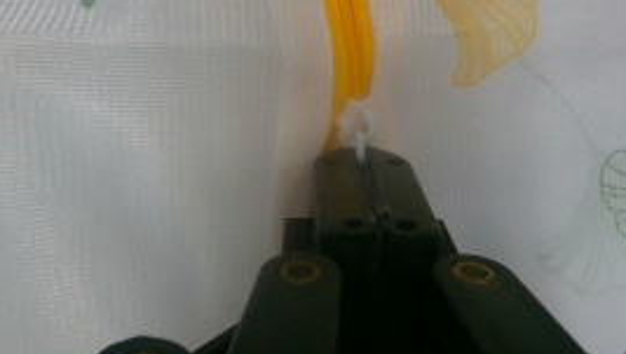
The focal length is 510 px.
Does the spot at pixel (624, 109) sit beyond the 300 mm mark from the camera?
=> no
What depth does the camera see the spot at pixel (477, 303) at?
=> about 67 mm
Estimate, in the real 3D scene, the distance from the spot at pixel (221, 146) to the spot at pixel (181, 66).
=> about 17 mm
Tell me the distance from the viewpoint to the spot at pixel (221, 146).
=> about 100 mm
What distance separates the spot at pixel (261, 50) from the camera?
=> about 99 mm
